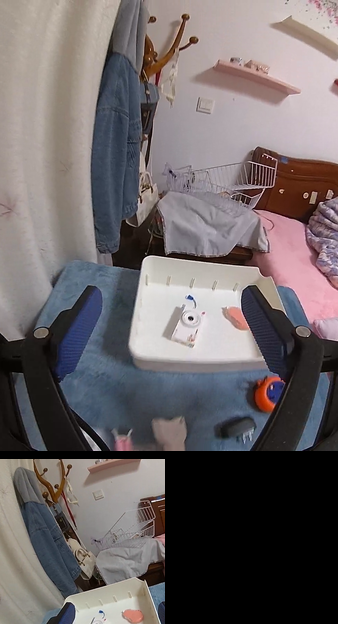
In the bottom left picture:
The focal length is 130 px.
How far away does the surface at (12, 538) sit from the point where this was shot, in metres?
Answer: 0.531
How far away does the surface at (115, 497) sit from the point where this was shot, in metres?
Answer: 1.118
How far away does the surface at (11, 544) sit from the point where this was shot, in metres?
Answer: 0.524
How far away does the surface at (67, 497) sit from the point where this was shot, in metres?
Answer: 1.104
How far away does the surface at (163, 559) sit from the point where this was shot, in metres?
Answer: 0.718
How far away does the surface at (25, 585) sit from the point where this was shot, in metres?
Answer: 0.569
